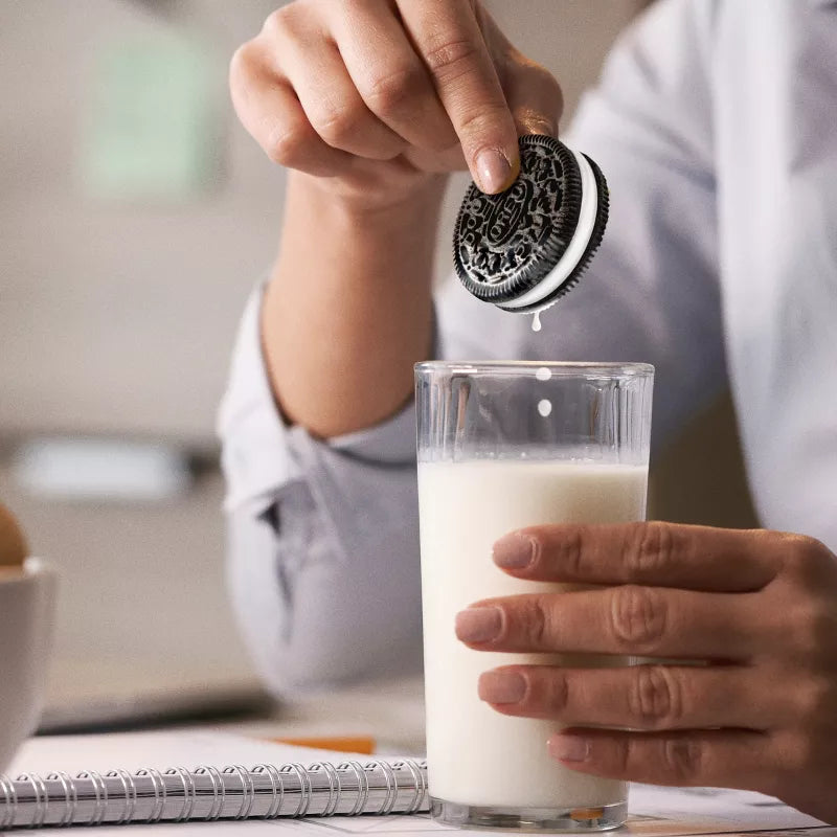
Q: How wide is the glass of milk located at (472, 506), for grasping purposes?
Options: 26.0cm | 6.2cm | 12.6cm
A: 6.2cm
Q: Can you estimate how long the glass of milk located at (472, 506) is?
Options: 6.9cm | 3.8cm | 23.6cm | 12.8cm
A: 12.8cm
